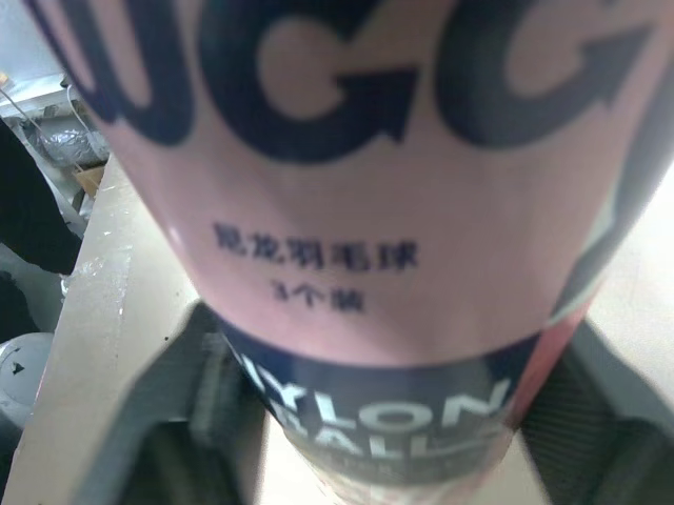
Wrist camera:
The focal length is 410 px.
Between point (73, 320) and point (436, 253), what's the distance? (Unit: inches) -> That's roughly 7.1 in.
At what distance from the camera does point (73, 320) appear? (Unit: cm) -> Around 17.4 cm.
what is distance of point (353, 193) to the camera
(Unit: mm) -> I'd estimate 39 mm.
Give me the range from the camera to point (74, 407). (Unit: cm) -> Its depth is about 14.5 cm.
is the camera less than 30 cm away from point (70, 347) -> Yes
